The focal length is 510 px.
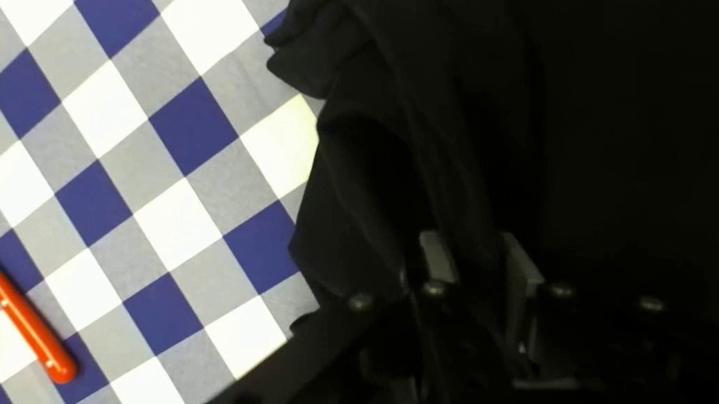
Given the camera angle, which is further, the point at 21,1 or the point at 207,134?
the point at 21,1

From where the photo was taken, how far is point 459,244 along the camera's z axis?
0.157 metres

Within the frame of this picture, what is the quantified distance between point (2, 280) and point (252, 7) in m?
0.249

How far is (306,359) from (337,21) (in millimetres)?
120

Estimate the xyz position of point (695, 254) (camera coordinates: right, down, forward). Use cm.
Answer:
(9.7, 1.5, 14.4)

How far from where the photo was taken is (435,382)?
0.100 m

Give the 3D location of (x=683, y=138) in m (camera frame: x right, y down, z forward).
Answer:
(0.091, -0.018, 0.140)

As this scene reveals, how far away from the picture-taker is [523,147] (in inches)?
6.05

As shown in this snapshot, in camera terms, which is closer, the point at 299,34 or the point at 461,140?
the point at 461,140

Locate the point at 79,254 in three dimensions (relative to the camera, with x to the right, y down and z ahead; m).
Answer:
(-0.179, 0.033, 0.327)

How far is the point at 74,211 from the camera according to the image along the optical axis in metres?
0.324

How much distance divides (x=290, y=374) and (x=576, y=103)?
0.112m

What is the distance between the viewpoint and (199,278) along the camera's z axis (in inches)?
11.90

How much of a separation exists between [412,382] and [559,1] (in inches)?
4.39

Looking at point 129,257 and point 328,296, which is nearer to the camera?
point 328,296

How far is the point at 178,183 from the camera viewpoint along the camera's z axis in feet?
0.980

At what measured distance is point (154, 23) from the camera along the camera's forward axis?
29.0 centimetres

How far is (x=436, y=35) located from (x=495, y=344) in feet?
0.279

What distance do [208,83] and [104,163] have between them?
88 mm

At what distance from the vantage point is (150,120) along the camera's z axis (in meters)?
0.299

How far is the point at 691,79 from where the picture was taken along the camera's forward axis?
0.449 ft

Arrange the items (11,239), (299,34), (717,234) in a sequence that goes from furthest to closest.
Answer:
(11,239), (299,34), (717,234)

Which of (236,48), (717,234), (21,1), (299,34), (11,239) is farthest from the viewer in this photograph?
(11,239)
